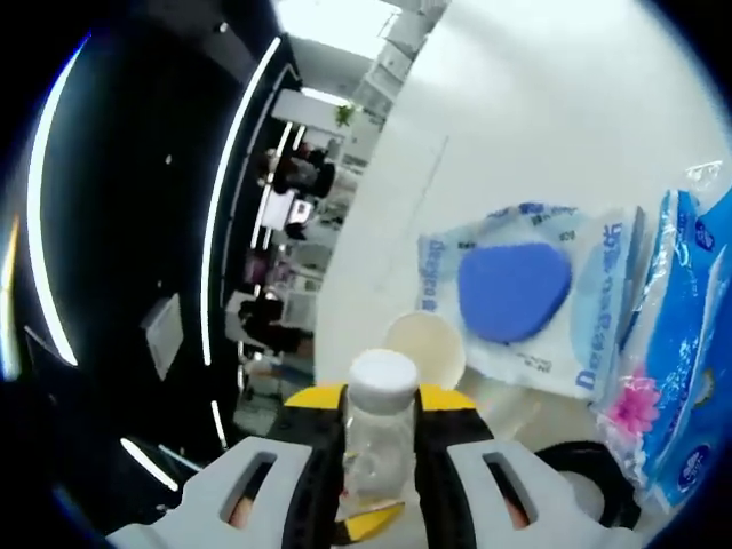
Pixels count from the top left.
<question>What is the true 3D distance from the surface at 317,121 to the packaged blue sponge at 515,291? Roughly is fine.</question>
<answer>5.85 m.</answer>
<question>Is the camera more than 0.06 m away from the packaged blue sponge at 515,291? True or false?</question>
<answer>True.</answer>
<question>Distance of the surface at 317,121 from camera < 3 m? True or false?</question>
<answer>False.</answer>
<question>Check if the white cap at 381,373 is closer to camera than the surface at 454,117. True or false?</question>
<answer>True.</answer>
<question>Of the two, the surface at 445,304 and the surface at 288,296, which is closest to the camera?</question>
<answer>The surface at 445,304.</answer>
